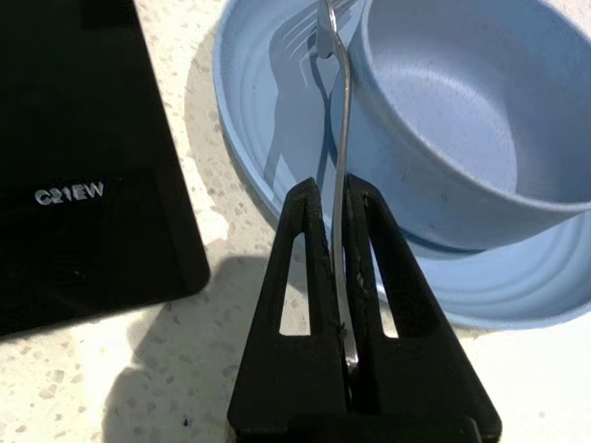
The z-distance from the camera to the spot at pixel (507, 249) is 20 cm.
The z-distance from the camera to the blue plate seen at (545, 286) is 19 cm.
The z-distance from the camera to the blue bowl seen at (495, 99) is 23 cm.
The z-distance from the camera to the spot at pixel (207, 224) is 17 cm.
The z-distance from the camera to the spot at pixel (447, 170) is 15 cm.
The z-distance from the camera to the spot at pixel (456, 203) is 16 cm.
